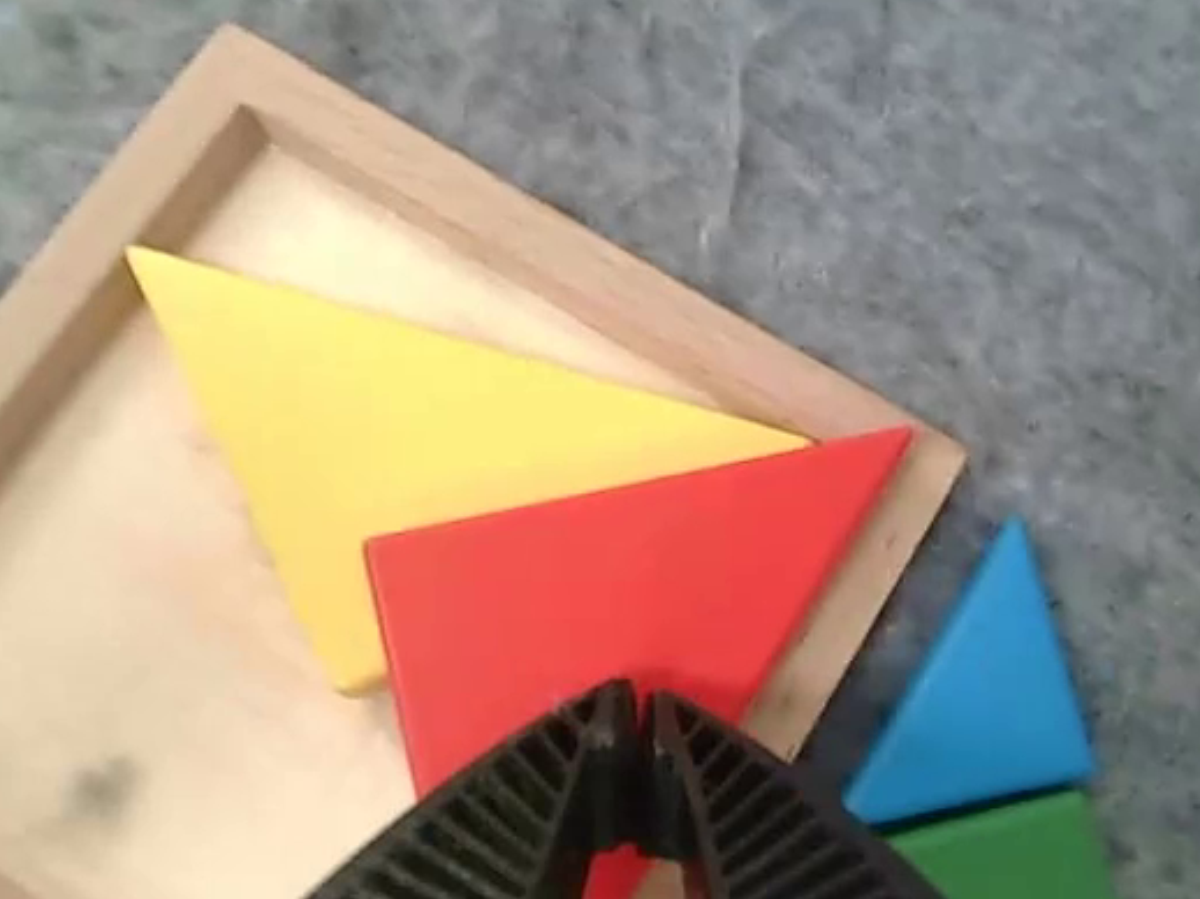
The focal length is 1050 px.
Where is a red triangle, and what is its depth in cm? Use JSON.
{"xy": [649, 575], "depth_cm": 13.4}
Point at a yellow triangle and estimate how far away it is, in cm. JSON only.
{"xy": [394, 436], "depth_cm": 14.4}
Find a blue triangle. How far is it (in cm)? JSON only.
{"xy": [983, 691], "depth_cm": 13.7}
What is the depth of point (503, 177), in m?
0.160
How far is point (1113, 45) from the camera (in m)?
0.164
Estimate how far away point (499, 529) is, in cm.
13.3
